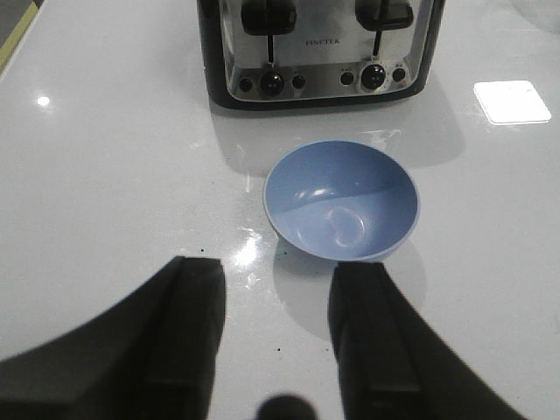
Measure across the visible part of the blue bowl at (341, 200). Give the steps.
Real size ≈ 13.2 cm
Opposite edges: (265, 185), (417, 216)
Size in the image = √((417 − 265)² + (216 − 185)²) = 155 px
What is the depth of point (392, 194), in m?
0.401
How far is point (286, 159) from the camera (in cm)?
40.2
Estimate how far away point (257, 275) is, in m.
0.386
